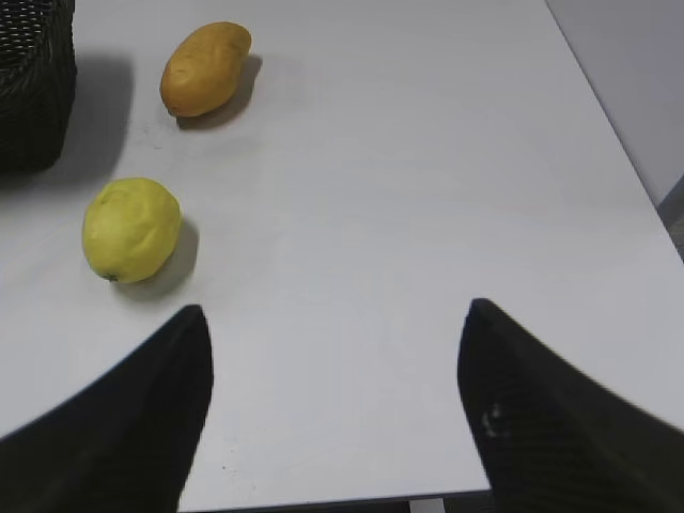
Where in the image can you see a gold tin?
No gold tin visible
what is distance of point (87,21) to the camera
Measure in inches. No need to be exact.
22
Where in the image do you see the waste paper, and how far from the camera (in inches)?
No waste paper in this image
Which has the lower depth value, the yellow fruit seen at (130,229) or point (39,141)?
yellow fruit seen at (130,229)
